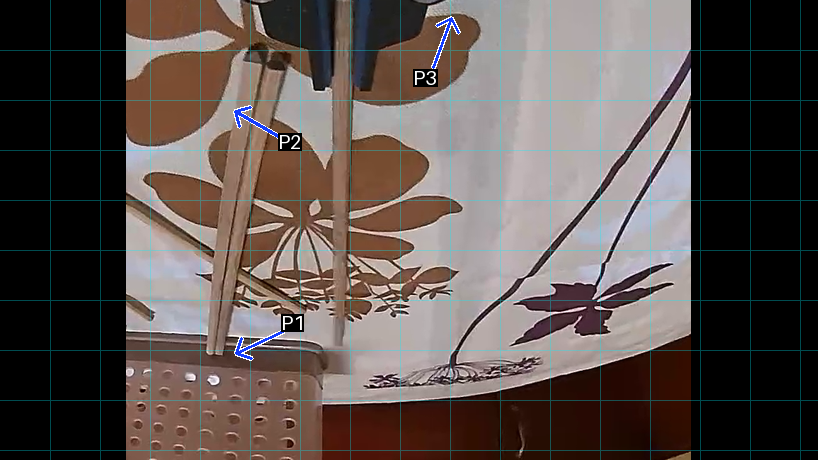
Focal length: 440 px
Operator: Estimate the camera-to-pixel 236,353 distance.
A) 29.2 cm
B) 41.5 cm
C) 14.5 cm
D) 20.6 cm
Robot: A
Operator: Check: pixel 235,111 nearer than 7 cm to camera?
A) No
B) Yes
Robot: A
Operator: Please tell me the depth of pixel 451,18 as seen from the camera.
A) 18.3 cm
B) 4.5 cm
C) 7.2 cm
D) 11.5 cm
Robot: D
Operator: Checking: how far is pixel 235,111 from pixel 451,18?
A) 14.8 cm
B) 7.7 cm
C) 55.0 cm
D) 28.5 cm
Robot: B
